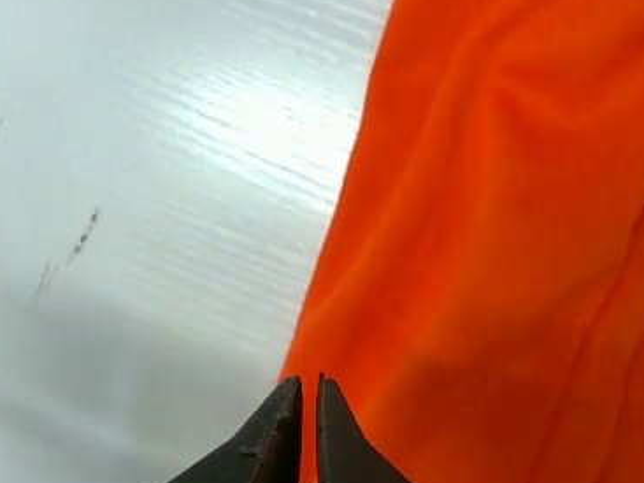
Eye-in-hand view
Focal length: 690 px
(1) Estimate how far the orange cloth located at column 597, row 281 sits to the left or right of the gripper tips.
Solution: 8.1 centimetres to the right
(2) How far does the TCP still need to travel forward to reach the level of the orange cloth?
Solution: 5.2 centimetres
